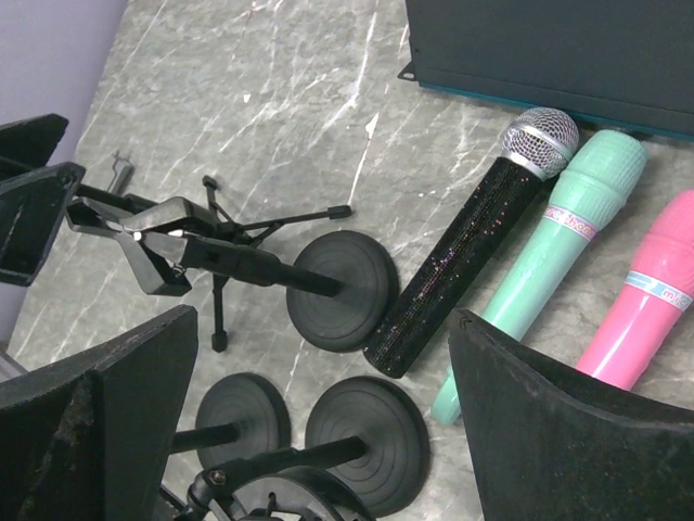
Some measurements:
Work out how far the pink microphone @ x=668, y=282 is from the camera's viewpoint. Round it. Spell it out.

Twenty-eight centimetres.

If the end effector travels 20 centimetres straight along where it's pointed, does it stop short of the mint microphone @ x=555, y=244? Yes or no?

No.

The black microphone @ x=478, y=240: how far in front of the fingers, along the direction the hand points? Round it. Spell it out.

Fifteen centimetres.

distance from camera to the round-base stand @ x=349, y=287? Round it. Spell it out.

Forty-one centimetres.

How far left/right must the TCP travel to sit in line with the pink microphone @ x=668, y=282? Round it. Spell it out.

Right by twenty centimetres.

